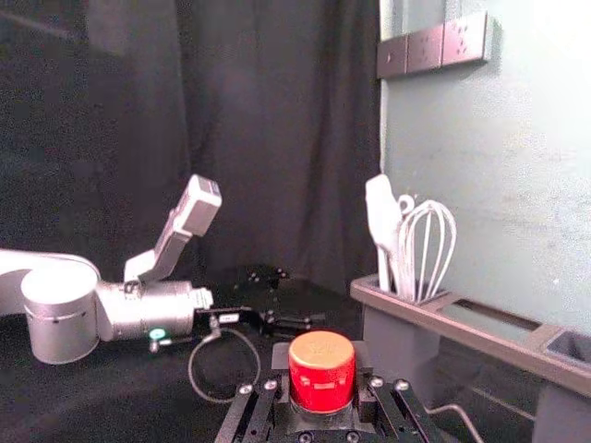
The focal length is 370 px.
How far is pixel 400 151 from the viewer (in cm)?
94.1

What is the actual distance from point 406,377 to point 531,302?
0.586 metres

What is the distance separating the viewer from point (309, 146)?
908mm

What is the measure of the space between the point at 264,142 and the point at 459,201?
0.473m

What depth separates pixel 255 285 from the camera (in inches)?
17.63

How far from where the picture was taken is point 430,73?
2.773ft

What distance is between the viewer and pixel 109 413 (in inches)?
15.90

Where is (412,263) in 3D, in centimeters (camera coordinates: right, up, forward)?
(10.7, -3.7, 33.1)

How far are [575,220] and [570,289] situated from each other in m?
0.135

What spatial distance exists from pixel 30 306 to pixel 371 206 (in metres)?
0.315

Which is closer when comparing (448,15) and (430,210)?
(430,210)

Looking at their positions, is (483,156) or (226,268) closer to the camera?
(483,156)

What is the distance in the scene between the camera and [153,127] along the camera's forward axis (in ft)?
2.387

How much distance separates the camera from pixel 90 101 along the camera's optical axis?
2.199 feet

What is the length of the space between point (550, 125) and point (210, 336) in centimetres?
71.9

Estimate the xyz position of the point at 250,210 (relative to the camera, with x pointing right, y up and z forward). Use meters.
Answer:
(-0.106, 0.028, 0.882)

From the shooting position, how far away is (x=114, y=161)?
0.710 meters

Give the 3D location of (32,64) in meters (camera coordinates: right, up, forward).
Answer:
(-0.451, 0.273, 0.620)

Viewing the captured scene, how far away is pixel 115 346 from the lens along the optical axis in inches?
20.87

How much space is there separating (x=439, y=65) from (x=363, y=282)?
25.56 inches

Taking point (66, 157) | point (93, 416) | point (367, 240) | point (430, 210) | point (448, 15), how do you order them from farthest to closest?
point (367, 240) → point (448, 15) → point (66, 157) → point (93, 416) → point (430, 210)

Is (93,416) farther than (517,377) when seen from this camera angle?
No

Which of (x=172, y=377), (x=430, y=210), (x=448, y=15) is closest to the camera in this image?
(x=430, y=210)
